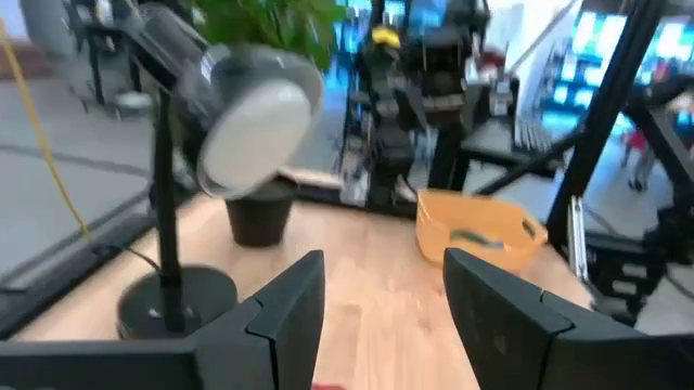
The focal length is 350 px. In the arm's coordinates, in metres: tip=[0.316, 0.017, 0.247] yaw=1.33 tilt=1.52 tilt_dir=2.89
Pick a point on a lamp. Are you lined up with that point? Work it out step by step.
Lamp: pixel (240, 91)
Spot straight below the gripper: below the picture
Offset right in the picture ≈ -0.087 m
Offset up in the picture ≈ 0.149 m
Picture right, in the arm's axes = (cos(yaw), sin(yaw)) = (cos(1.33), sin(1.33)) = (0.238, 0.971)
Picture up, in the arm's axes = (-sin(yaw), cos(yaw)) = (-0.971, 0.238)
Move = offset right × picture right + offset up × picture up = -0.087 × (0.238, 0.971) + 0.149 × (-0.971, 0.238) = (-0.165, -0.049) m
Goal = tip + move = (0.316, 0.017) + (-0.165, -0.049) = (0.151, -0.032) m
Distance to move = √((-0.165)² + (-0.049)²) = 0.172 m
Lined up (within 0.02 m)? 0.172 ≥ 0.02, so no
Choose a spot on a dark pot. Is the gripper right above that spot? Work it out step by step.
Dark pot: pixel (258, 211)
Spot straight below the gripper: below the picture
Offset right in the picture ≈ -0.120 m
Offset up in the picture ≈ 0.371 m
Picture right, in the arm's axes = (cos(yaw), sin(yaw)) = (cos(1.33), sin(1.33)) = (0.238, 0.971)
Picture up, in the arm's axes = (-sin(yaw), cos(yaw)) = (-0.971, 0.238)
Move = offset right × picture right + offset up × picture up = -0.120 × (0.238, 0.971) + 0.371 × (-0.971, 0.238) = (-0.389, -0.028) m
Goal = tip + move = (0.316, 0.017) + (-0.389, -0.028) = (-0.073, -0.011) m
Distance to move = √((-0.389)² + (-0.028)²) = 0.390 m
Lined up (within 0.02 m)? 0.390 ≥ 0.02, so no
